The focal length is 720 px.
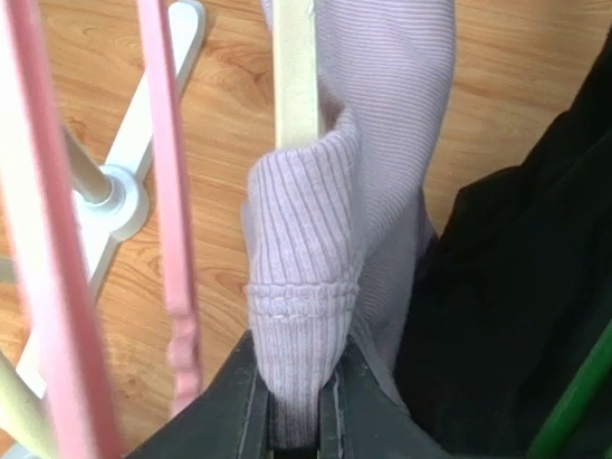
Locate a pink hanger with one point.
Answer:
[16, 166]

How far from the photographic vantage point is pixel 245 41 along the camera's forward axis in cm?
62.8

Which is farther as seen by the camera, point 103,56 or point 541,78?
point 103,56

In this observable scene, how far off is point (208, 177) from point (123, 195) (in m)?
0.071

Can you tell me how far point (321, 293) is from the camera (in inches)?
4.40

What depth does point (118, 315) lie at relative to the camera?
56.0 centimetres

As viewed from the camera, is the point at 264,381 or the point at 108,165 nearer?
the point at 264,381

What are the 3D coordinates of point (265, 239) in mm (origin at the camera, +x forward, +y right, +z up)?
(114, -6, -2)

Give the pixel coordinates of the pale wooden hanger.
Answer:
(294, 16)

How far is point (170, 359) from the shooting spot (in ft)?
1.713

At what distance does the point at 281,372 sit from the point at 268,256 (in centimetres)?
1.8

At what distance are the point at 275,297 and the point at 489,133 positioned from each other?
0.499 metres

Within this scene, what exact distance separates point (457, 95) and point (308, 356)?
1.681ft

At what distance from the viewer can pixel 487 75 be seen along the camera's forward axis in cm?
59.6

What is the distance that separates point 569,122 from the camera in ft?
1.480

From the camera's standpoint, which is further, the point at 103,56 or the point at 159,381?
the point at 103,56

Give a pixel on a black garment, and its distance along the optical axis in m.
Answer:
[543,250], 0.395 m

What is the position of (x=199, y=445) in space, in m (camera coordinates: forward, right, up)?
(0.085, -0.013, -0.026)

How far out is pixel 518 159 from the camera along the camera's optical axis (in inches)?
22.41

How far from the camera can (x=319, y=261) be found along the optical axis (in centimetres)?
11.2
